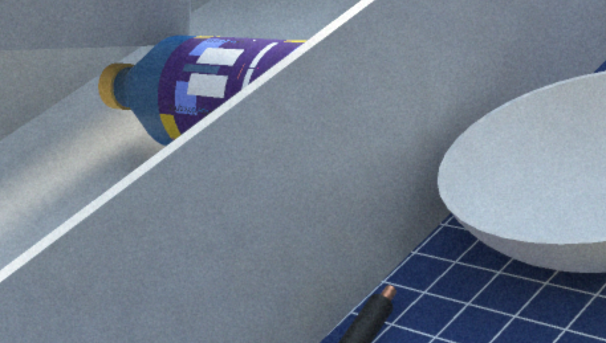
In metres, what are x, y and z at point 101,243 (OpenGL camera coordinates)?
(-0.073, -0.026, -0.407)

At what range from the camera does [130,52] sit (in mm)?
900

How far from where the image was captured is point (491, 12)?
0.567m

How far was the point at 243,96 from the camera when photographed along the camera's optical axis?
453 millimetres

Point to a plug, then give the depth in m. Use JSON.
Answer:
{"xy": [363, 330], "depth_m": 0.482}

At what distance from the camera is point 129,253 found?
41.7 centimetres

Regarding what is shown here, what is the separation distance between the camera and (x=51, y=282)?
15.46 inches

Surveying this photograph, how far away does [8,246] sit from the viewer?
0.668 meters

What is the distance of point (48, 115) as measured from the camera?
0.837 meters

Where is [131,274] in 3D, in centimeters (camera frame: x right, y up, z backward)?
(-6.3, -3.8, -41.9)

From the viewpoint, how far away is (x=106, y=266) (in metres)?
0.410
